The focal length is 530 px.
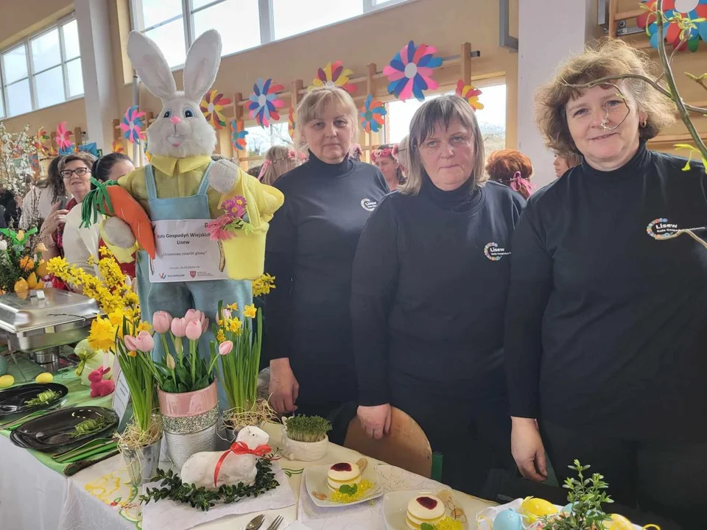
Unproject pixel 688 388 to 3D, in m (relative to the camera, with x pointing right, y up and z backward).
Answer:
(0.61, -0.22, -0.96)

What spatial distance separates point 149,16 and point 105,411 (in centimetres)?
660

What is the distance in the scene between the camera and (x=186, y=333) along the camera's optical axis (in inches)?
39.8

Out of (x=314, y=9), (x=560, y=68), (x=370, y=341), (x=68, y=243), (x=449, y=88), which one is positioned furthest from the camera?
(x=314, y=9)

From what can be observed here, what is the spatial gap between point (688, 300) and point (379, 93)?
3.73 metres

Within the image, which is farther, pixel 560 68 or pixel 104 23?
pixel 104 23

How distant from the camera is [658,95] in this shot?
999mm

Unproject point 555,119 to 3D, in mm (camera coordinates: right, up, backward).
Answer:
(414, 298, -1080)

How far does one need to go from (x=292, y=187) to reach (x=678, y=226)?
3.03 ft

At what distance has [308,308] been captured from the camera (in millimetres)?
1462

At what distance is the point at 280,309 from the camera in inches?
58.3

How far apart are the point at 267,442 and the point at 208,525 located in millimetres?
226

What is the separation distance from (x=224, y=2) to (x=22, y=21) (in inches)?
176

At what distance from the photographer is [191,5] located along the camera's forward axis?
19.7ft

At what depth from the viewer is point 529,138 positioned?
10.8 ft

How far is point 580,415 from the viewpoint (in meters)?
1.03

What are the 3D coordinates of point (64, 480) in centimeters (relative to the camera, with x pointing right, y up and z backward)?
(-60, -45, -109)

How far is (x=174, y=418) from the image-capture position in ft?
3.35

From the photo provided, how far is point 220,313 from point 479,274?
0.57 metres

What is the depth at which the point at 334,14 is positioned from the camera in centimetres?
475

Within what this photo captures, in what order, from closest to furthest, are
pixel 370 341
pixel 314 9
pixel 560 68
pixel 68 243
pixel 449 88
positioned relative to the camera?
pixel 560 68
pixel 370 341
pixel 68 243
pixel 449 88
pixel 314 9

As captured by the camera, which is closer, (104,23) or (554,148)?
(554,148)
